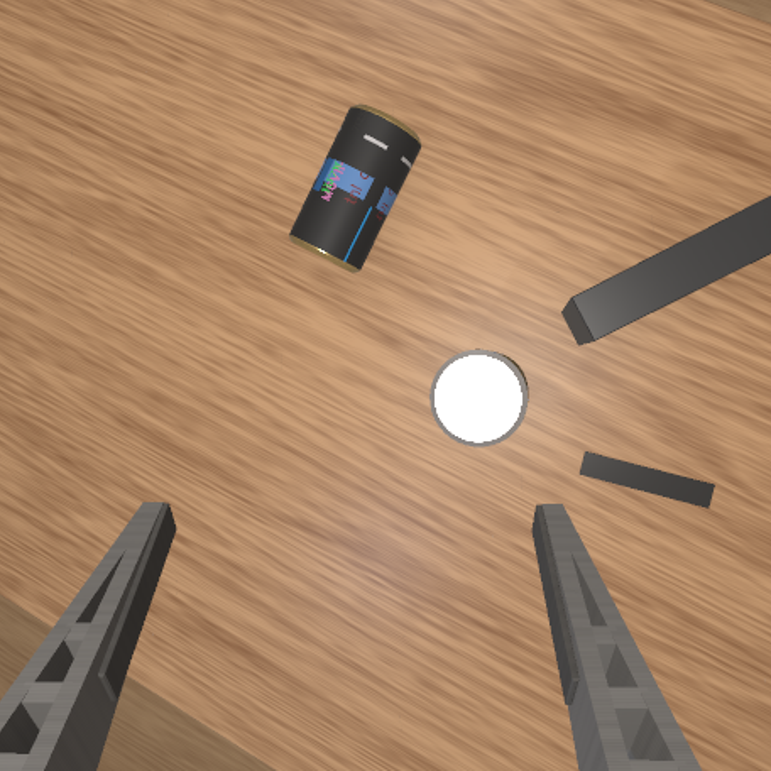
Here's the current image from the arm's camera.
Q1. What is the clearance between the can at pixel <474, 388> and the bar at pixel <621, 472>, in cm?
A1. around 6.0 centimetres

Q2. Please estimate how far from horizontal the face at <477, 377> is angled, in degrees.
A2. around 0 deg

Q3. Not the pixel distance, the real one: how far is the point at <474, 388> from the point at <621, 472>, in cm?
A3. around 17.7 centimetres

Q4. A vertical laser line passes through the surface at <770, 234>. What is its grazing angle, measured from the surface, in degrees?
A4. around 90 deg

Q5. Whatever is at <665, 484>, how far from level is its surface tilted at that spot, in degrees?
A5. around 1 deg

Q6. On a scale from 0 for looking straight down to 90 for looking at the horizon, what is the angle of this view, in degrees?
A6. around 12 deg

